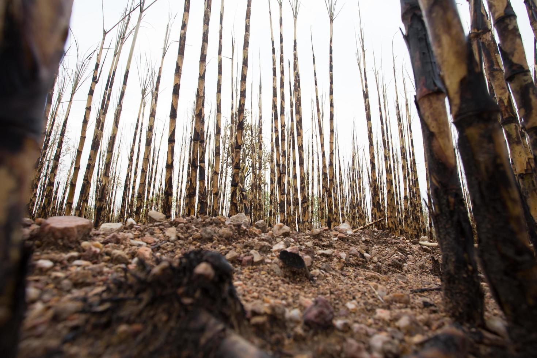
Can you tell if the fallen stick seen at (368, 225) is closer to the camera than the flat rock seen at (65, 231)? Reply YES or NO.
NO

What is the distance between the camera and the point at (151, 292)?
0.355 meters

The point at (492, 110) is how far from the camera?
0.363 meters

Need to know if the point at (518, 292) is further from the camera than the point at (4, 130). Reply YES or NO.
YES

